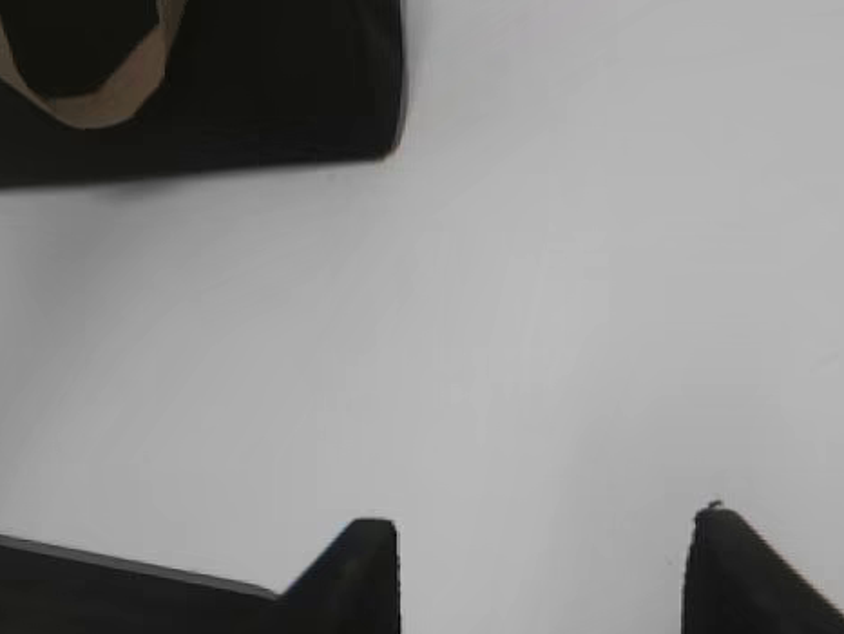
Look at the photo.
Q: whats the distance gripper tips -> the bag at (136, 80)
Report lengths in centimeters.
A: Around 38.3cm.
